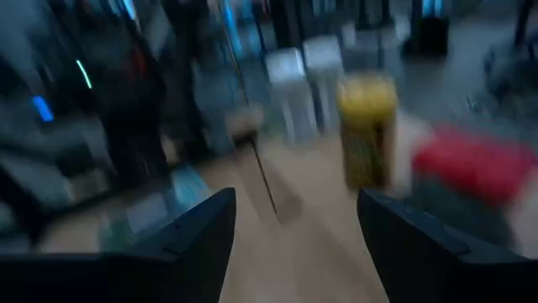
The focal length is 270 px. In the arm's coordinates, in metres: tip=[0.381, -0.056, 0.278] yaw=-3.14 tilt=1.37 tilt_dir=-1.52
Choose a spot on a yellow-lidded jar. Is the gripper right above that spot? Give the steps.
Yellow-lidded jar: pixel (366, 91)
Where the gripper would land: below the image
Error right in the image ~ 0.066 m
Error up in the image ~ 0.141 m
Image right, in the arm's axes = (cos(yaw), sin(yaw)) = (cos(-3.14), sin(-3.14)) = (-1.000, -0.002)
Image up, in the arm's axes = (-sin(yaw), cos(yaw)) = (0.002, -1.000)
Move = error right * image right + error up * image up = 0.066 * (-1.000, -0.002) + 0.141 * (0.002, -1.000) = (-0.066, -0.141) m
New position = tip + move = (0.381, -0.056) + (-0.066, -0.141) = (0.315, -0.197) m
Length of the move = sqrt((-0.066)**2 + (-0.141)**2) = 0.156 m
Lined up (within 0.02 m)? 0.156 >= 0.02, so no
